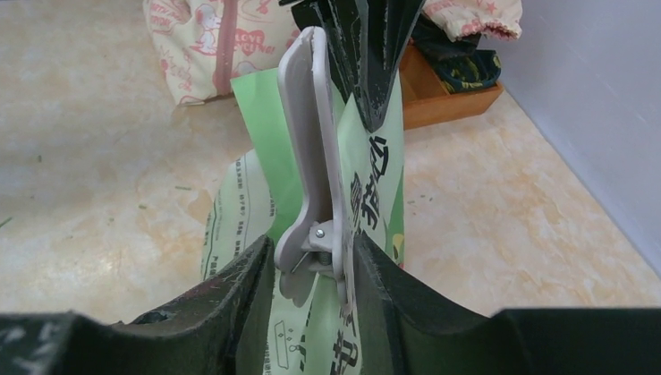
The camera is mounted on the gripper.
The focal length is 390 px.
* **nearer to lens (the point at [279, 171] / the point at [584, 271]):** point at [279, 171]
* **distance from camera to the point at [554, 237] (centimeters):** 45.1
* **the point at [188, 107] distance to camera (centimeters):** 41.8
* **the point at [227, 163] distance from lens (centimeters):** 39.4
* **the point at [480, 74] z distance from camera (centimeters):** 47.5
* **distance from camera to the point at [330, 246] (centimeters):** 14.5
